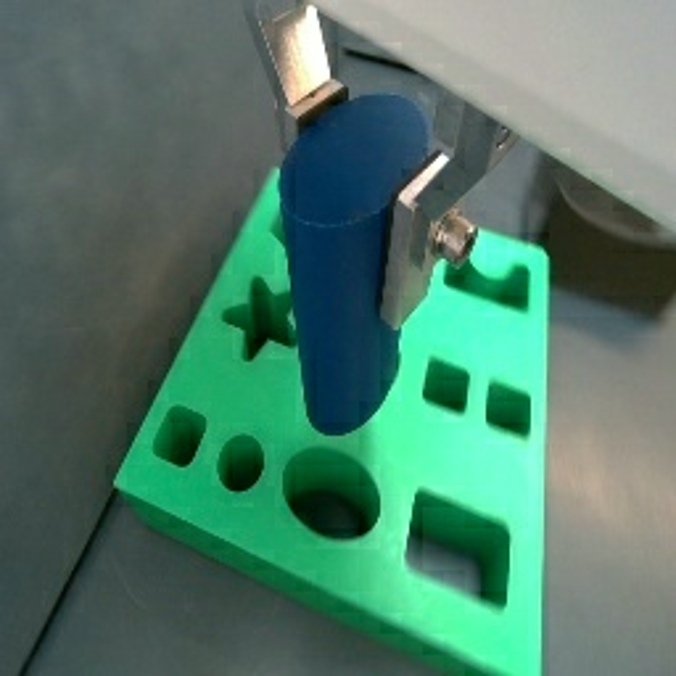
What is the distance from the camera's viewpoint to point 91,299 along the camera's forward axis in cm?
26.9

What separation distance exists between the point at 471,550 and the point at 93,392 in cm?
25.1

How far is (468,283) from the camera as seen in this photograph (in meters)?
0.318

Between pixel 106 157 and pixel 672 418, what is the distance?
1.428 feet

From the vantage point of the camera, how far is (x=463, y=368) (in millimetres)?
267

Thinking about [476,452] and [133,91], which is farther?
[133,91]

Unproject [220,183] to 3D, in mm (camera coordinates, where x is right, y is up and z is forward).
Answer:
(-97, 105, 367)

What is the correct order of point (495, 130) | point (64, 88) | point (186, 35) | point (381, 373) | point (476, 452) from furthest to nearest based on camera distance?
point (186, 35) → point (64, 88) → point (476, 452) → point (381, 373) → point (495, 130)

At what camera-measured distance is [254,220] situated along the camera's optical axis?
32.7 centimetres

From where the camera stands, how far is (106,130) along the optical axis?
0.285 m

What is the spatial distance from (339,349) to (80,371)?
0.656 feet

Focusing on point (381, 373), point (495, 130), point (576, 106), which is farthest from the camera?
point (381, 373)

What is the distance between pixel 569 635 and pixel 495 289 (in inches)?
6.91

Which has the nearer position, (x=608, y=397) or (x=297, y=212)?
(x=297, y=212)

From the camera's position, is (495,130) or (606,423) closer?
(495,130)

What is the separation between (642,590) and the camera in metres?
0.254

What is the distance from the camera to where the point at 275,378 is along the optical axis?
0.857 ft

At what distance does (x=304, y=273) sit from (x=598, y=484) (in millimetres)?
266

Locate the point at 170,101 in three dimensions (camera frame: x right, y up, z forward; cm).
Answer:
(-12.8, 14.4, 33.0)

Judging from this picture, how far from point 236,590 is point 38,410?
14.1 centimetres

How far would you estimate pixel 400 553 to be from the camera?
0.704 ft

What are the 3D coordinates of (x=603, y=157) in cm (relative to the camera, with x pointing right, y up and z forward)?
(4.2, 2.1, 6.3)

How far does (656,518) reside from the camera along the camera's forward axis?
0.274 meters
